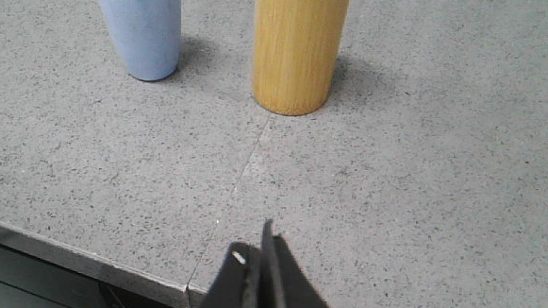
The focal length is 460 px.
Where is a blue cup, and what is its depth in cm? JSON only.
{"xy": [144, 20], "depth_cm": 41.9}
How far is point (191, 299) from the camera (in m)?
0.35
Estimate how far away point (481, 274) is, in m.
0.35
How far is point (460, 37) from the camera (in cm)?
55.9
